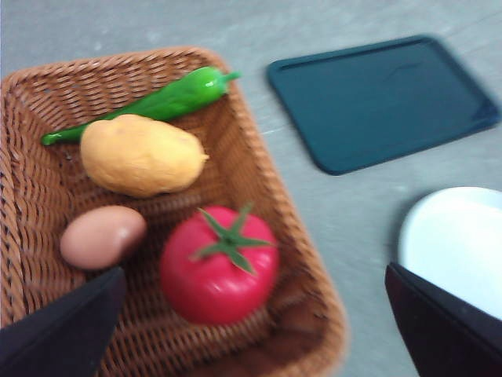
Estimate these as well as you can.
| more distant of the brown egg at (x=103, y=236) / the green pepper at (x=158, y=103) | green pepper |
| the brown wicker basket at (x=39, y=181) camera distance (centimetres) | 27.7 |
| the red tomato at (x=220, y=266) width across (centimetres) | 7.7 |
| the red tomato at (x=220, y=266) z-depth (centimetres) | 22.1 |
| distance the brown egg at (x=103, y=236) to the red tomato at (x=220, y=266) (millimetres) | 94 |
